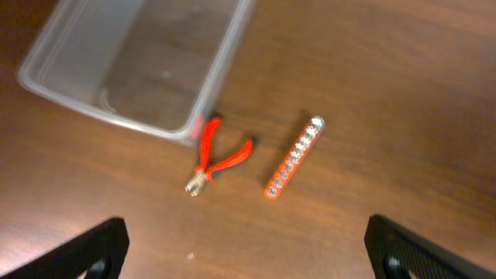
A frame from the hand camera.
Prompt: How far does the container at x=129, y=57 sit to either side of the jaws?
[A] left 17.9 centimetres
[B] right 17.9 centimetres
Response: A

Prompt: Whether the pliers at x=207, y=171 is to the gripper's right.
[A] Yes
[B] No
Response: B

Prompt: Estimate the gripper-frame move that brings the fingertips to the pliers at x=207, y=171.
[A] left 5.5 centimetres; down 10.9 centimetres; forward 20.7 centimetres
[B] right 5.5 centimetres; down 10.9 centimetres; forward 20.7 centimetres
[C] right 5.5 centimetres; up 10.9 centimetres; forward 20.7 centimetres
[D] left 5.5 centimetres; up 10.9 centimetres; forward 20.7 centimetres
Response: A

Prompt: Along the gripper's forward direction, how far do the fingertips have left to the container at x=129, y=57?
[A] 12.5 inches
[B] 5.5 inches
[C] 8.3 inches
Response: A

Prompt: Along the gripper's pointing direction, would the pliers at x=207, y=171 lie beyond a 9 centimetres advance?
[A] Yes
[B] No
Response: A

